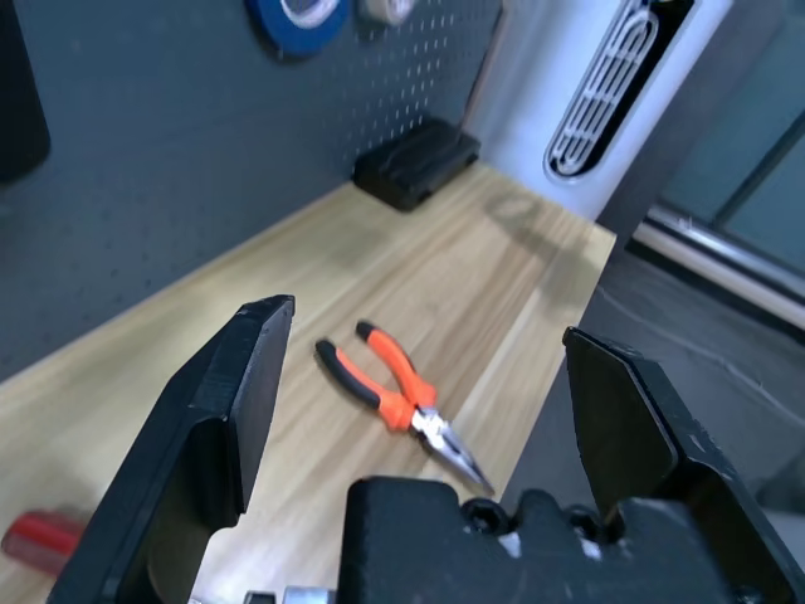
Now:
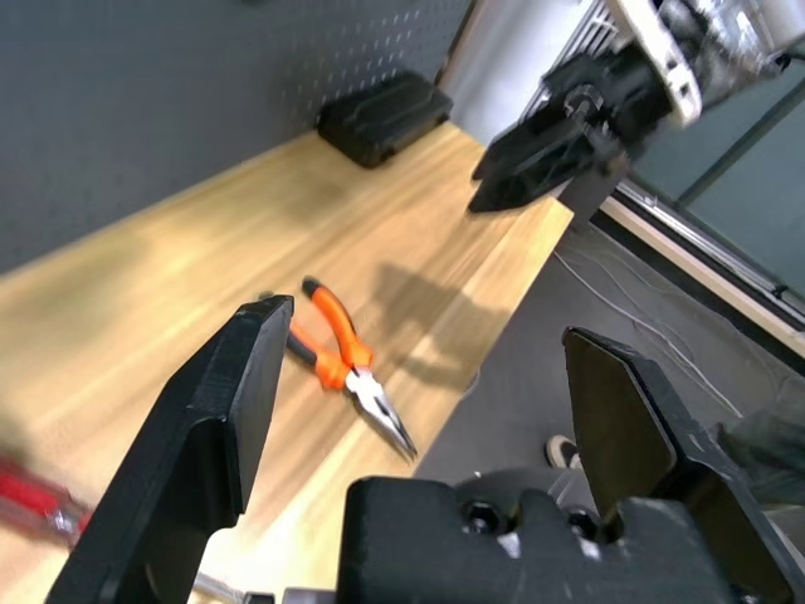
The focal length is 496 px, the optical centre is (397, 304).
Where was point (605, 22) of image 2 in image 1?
[620, 50]
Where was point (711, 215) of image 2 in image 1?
[750, 232]
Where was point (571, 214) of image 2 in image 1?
[614, 237]
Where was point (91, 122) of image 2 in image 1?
[149, 185]
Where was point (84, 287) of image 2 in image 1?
[145, 347]
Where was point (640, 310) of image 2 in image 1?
[691, 335]
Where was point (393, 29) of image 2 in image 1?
[417, 79]
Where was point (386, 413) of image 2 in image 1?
[457, 451]
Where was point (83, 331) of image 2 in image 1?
[147, 390]
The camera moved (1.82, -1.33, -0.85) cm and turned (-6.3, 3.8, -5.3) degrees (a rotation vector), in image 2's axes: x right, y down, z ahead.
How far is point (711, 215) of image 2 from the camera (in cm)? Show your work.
In image 1: (750, 232)
Lens distortion: too large to triangulate
Estimated depth ≈ 189.9 cm
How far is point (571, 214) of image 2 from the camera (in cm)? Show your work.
In image 1: (614, 237)
Lens distortion: small
Without the rotation = (614, 237) rotated by (6.3, -3.8, 5.3) degrees = (587, 202)
Shift in x = 587 − 571 = 16 px
Pixels from centre = 587 − 397 = 190 px
Depth = (focal length × move right − pixels from centre × move ahead) ÷ shift = (496 × 1.82 − 190 × (-0.85)) ÷ 16 = (902.72 − (-161.5)) ÷ 16 = 1064.22 ÷ 16 = 66.5 cm
